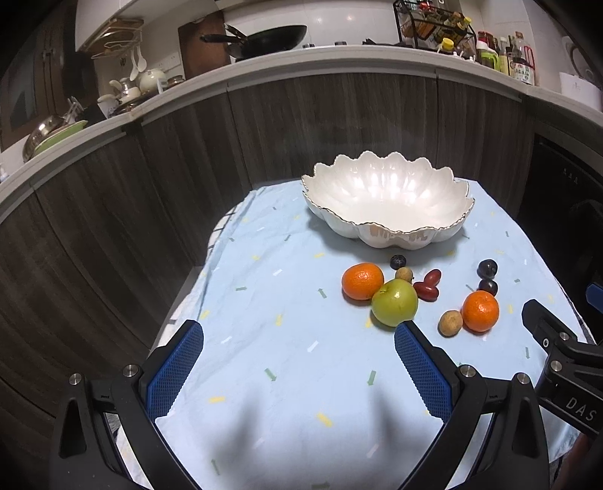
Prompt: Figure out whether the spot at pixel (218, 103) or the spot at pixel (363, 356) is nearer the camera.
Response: The spot at pixel (363, 356).

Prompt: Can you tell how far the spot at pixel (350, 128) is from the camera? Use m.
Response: 0.560 metres.

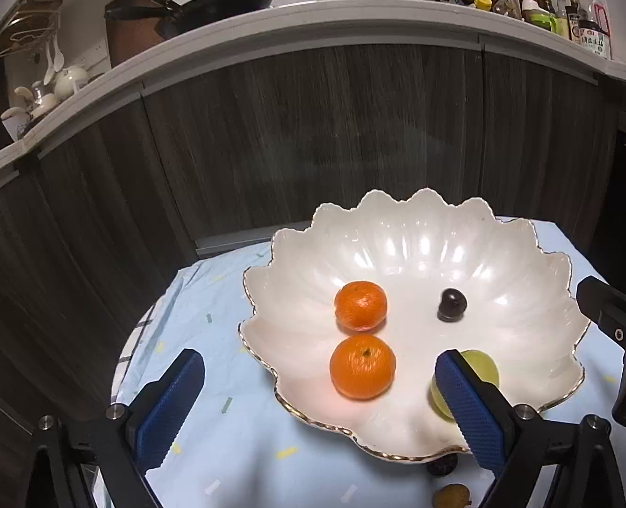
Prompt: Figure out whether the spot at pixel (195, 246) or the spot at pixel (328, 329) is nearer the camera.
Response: The spot at pixel (328, 329).

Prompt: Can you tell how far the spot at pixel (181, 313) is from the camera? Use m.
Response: 0.299 metres.

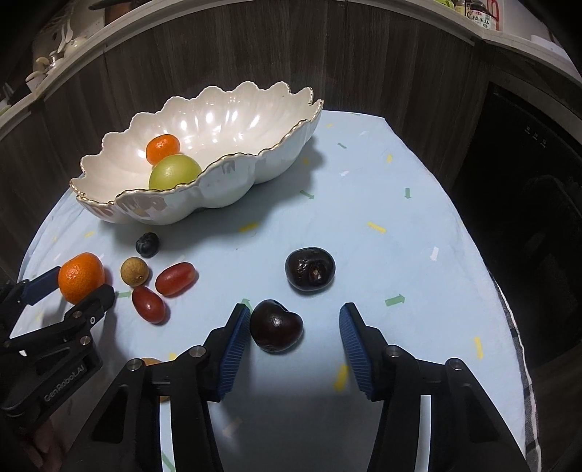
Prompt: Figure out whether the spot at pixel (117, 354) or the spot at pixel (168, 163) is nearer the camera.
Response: The spot at pixel (117, 354).

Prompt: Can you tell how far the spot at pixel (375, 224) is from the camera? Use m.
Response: 0.167 metres.

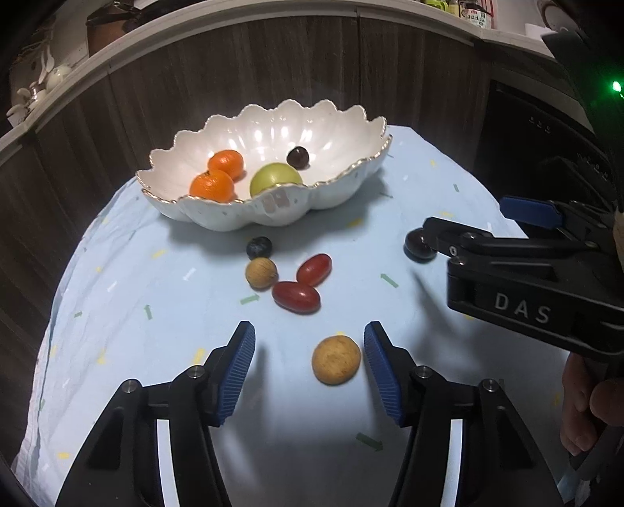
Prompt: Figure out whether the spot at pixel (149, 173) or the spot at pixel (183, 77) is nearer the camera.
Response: The spot at pixel (149, 173).

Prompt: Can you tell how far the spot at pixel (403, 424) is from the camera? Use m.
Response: 0.060 metres.

